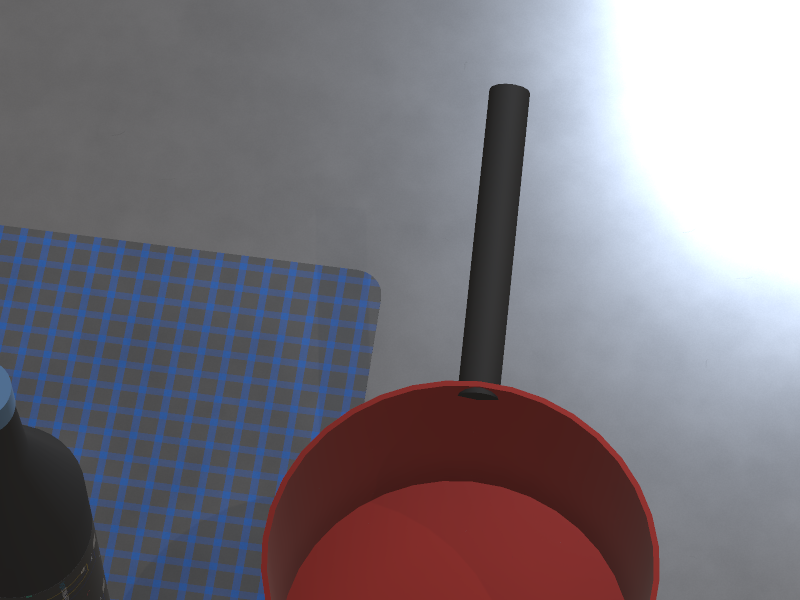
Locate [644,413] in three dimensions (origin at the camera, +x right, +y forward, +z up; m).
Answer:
(0.136, 1.662, -0.063)

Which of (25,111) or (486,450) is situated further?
(25,111)

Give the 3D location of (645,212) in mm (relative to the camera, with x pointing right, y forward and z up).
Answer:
(142, 1723, 51)

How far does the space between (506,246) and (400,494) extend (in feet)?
0.525

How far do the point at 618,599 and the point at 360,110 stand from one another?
1.122ft

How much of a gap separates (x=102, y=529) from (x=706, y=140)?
1.387 feet

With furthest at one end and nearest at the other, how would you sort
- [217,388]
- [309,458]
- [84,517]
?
[217,388] → [309,458] → [84,517]

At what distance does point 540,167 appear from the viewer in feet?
5.698

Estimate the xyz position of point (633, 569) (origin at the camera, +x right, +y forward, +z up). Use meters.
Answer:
(0.122, 1.564, -0.141)

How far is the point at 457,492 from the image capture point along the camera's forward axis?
5.357 feet

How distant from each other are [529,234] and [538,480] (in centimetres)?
17.2

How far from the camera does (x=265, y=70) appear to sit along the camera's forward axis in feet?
5.799

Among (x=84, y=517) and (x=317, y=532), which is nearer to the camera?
(x=84, y=517)

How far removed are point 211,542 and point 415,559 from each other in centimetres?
11.2

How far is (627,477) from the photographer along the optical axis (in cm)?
151.6

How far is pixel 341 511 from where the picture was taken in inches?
63.64

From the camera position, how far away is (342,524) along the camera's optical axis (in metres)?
1.624

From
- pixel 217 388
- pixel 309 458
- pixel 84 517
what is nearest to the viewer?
pixel 84 517

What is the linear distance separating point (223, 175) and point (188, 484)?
198 mm

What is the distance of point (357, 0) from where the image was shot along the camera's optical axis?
1.791 meters

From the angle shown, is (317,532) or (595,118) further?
(595,118)

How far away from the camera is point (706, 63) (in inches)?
69.73

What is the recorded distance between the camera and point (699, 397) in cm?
166.7
